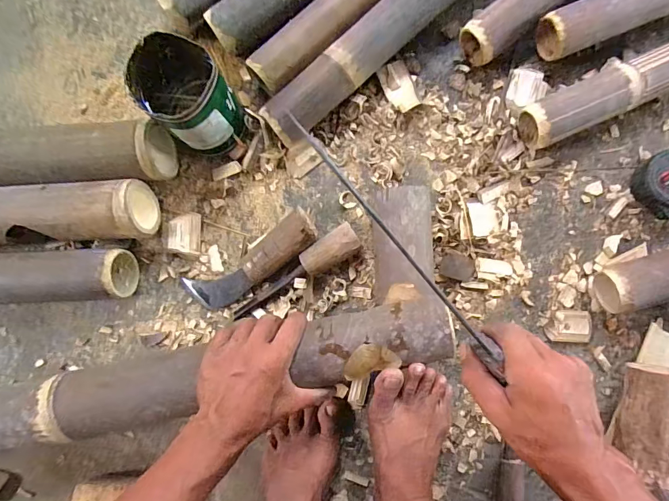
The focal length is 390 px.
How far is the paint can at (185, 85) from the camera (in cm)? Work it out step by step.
Edges: (134, 47), (241, 136)
Real size ≈ 17.3 cm
Size in pixels = √((241 - 134)² + (136 - 47)²) = 139 px
Distance = focal length · real size / size in pixels = 390 · 17.3 / 139 = 48.5 cm
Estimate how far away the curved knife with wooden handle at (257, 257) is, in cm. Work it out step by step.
Edges: (194, 299), (312, 227)
Real size ≈ 18.5 cm
Size in pixels = √((312 - 194)² + (299 - 227)²) = 138 px
Distance = focal length · real size / size in pixels = 390 · 18.5 / 138 = 52.3 cm
